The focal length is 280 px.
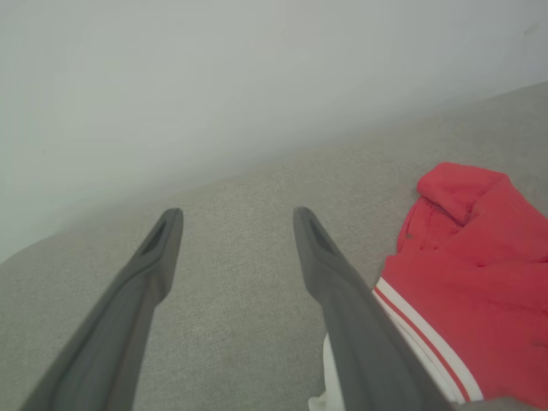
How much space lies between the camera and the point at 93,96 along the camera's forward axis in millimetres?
441

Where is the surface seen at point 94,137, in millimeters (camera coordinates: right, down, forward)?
(-333, -126, 488)

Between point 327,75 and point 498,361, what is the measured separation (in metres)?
0.510

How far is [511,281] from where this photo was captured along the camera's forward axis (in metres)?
0.235

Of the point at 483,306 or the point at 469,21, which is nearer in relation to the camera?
the point at 483,306

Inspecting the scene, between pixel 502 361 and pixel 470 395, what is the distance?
0.032 meters

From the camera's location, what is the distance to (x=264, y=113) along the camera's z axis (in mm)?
566

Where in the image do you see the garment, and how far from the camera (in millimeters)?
(489, 285), 240 millimeters

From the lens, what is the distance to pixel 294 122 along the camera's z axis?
23.76 inches

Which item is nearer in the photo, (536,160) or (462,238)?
(462,238)

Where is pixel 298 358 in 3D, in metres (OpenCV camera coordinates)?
(0.021, 0.131, 0.244)

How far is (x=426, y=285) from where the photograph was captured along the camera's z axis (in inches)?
9.81

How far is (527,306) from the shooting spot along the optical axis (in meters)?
0.227

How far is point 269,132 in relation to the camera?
602 millimetres

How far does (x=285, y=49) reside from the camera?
1.616ft

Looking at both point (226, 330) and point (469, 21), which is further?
point (469, 21)

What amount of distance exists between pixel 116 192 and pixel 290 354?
515 mm

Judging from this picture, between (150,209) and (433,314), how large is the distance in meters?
0.370
